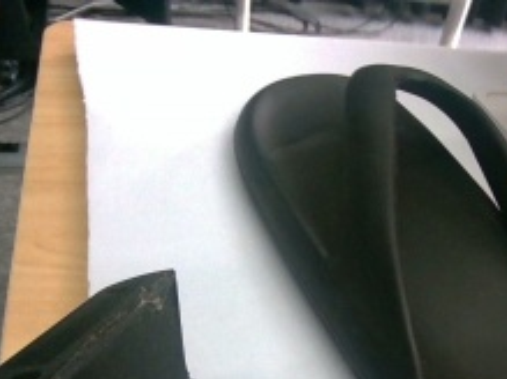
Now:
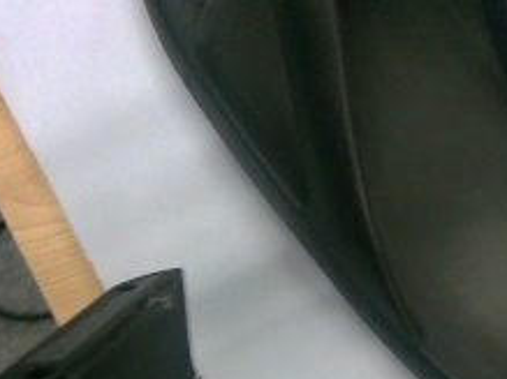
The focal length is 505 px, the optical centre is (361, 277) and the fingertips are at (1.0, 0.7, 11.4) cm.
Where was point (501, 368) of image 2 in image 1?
out of view
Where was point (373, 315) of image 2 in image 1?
[387, 377]
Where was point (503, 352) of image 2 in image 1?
out of view
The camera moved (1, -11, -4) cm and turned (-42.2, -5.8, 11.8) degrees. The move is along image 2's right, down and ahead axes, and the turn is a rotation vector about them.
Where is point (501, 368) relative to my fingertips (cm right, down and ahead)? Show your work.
Same point in image 1: out of view, so can't triangulate
Depth by eye ≈ 18.6 cm
Right of the camera = (x - centre x) · depth / focal length = (501 - 361) · 18.6 / 505 = 5.2 cm
Down from the camera = (y - centre y) · depth / focal length = (368 - 277) · 18.6 / 505 = 3.4 cm
Offset = (right, down, depth) - fingertips = (5.2, 3.4, 18.6) - (1.0, 0.7, 11.4) = (4.2, 2.7, 7.2) cm
Is that point where the fingertips would close? no
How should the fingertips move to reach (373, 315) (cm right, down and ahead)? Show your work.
Same point in image 1: (387, 377)
Lens distortion: small
With the camera's turn undone = (387, 377) rotated by (42.2, 5.8, -11.8) degrees = (428, -41)
Disparity in y = -41 - 315 = -356 px
Pixels from centre = -41 - 277 = -318 px
Depth = (focal length · move down - pixels from centre · move ahead) / disparity = (505 · (-11) - (-318) · (-4)) / (-356) = (-5555 - 1272) / (-356) = -6827 / (-356) = 19.2 cm
Right of the camera = (x - centre x) · depth / focal length = (373 - 361) · 19.2 / 505 = 0.5 cm
Down from the camera = (y - centre y) · depth / focal length = (315 - 277) · 19.2 / 505 = 1.4 cm
Offset = (right, down, depth) - fingertips = (0.5, 1.4, 19.2) - (1.0, 0.7, 11.4) = (-0.5, 0.7, 7.8) cm
Is that point where the fingertips would close? no
